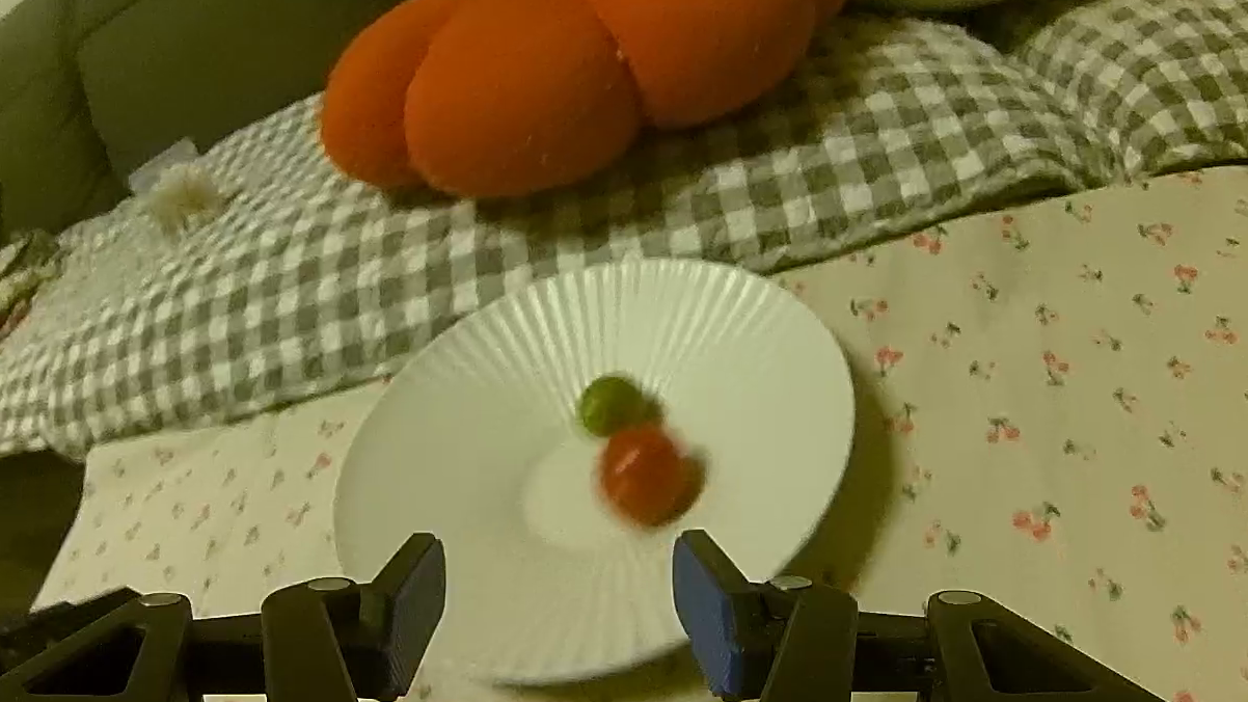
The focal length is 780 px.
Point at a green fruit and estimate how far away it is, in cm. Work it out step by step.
Location: (613, 402)
Endpoints: (577, 418), (641, 391)
Span in pixels = √((641 - 577)² + (418 - 391)²) = 69 px
True span ≈ 2.9 cm
Distance = focal length · true span / span in pixels = 780 · 2.9 / 69 = 32.8 cm
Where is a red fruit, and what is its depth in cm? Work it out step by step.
Location: (648, 478)
Endpoints: (610, 438), (680, 512)
Span in pixels = √((680 - 610)² + (512 - 438)²) = 102 px
True span ≈ 3.9 cm
Distance = focal length · true span / span in pixels = 780 · 3.9 / 102 = 29.8 cm
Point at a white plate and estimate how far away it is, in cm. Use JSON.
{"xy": [475, 450], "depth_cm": 33.8}
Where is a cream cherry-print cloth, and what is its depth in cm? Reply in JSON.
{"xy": [1127, 402], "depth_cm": 23.9}
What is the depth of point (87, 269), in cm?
82.0
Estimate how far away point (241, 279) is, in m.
0.488
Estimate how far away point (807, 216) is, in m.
0.361
